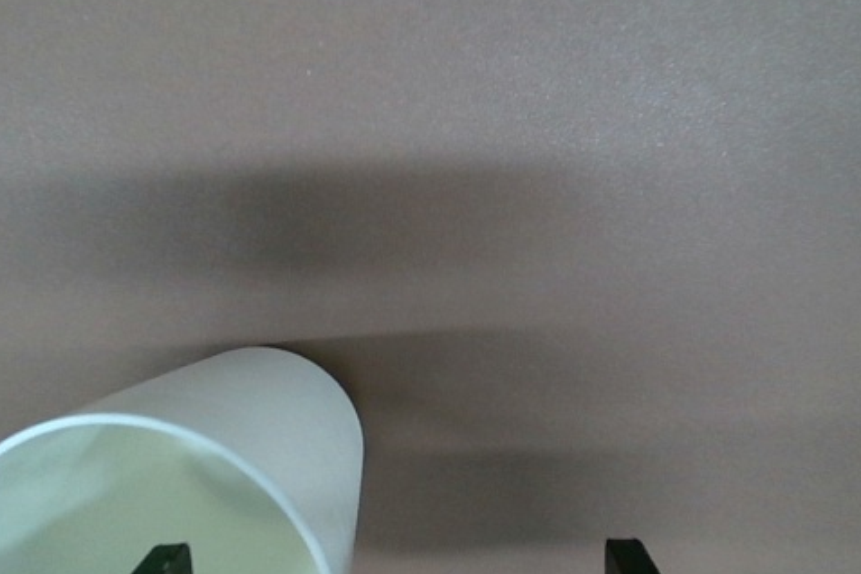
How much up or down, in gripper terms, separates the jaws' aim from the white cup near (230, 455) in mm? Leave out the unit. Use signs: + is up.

+38

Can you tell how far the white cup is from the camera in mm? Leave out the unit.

119

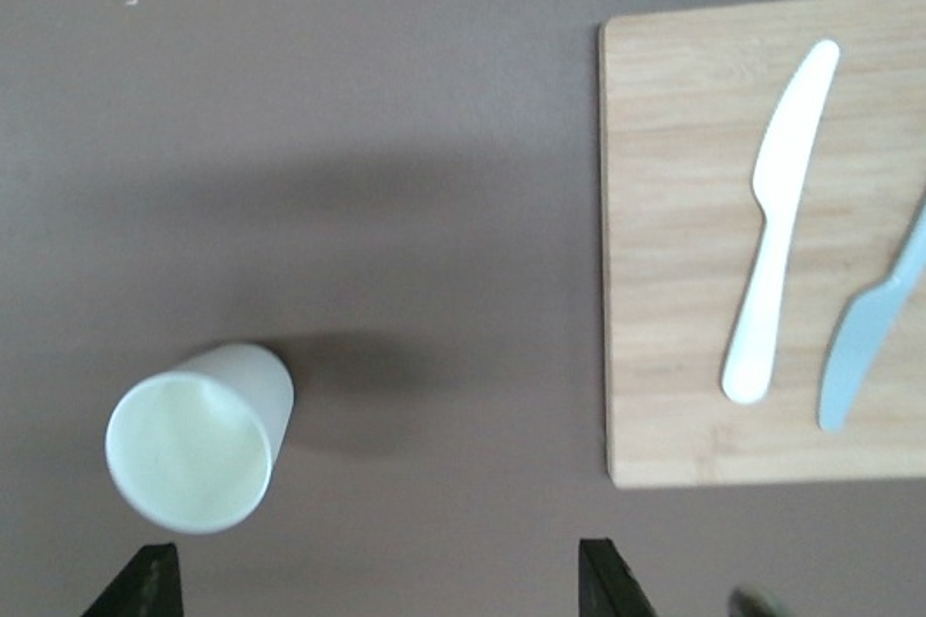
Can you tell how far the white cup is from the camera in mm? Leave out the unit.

358

